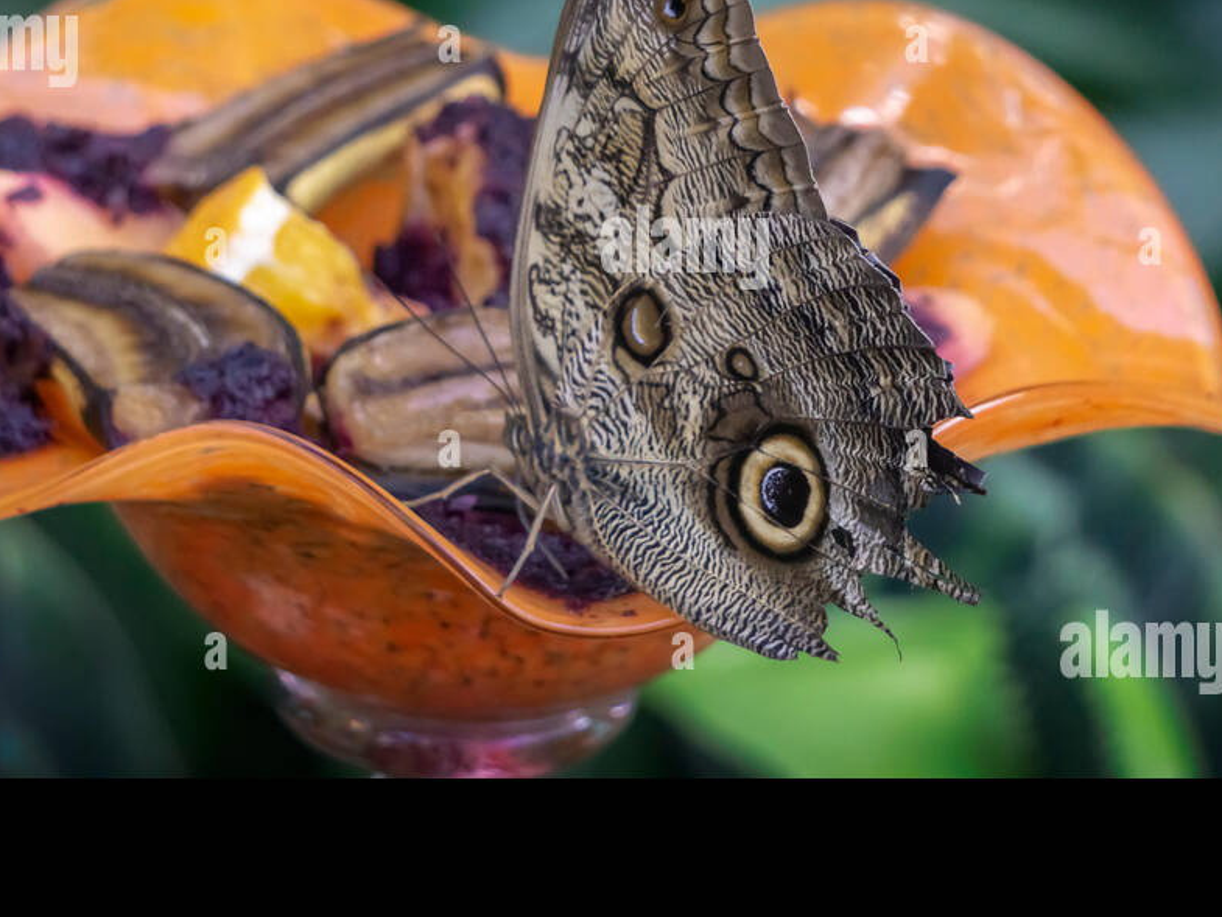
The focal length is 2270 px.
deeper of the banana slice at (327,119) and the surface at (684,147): The banana slice at (327,119).
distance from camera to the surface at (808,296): 11.0 inches.
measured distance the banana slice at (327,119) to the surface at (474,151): 0.9 inches.
